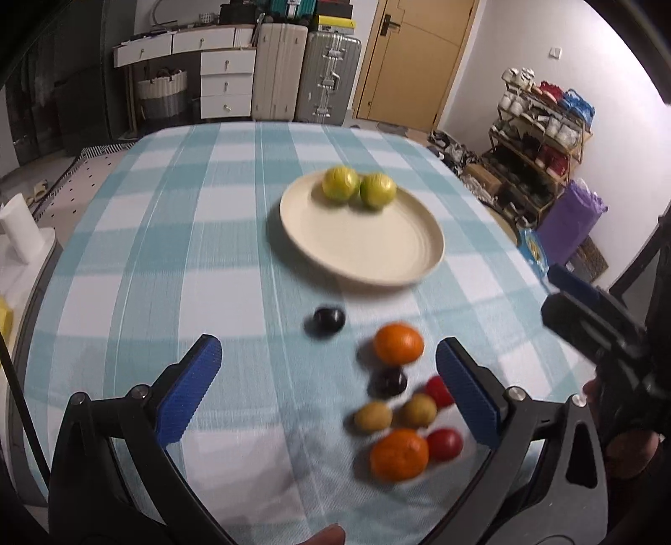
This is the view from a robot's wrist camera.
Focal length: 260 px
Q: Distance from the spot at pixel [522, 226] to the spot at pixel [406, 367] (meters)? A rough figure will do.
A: 1.64 m
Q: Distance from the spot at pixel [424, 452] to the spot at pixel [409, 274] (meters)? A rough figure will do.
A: 0.18 m
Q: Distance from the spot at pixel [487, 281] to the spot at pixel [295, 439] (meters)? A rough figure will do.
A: 0.30 m
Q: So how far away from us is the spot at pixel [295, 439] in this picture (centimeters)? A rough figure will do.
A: 15 cm
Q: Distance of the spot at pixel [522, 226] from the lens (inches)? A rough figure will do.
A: 51 in
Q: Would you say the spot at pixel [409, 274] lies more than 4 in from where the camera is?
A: yes
